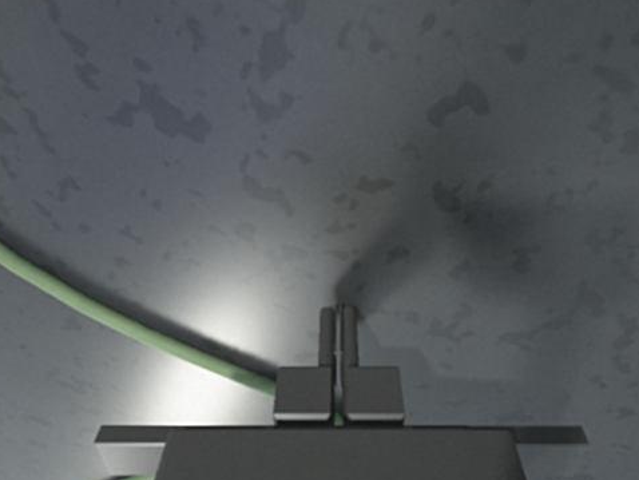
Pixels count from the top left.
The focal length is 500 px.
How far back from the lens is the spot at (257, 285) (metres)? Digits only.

0.173

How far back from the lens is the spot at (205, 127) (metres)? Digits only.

0.137

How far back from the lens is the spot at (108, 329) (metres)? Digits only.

0.214

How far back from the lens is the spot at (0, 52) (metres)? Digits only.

0.138

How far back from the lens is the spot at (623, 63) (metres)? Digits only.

0.102

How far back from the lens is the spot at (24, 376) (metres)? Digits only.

0.262

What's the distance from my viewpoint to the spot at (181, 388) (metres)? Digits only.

0.231

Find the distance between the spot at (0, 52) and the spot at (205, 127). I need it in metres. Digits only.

0.059

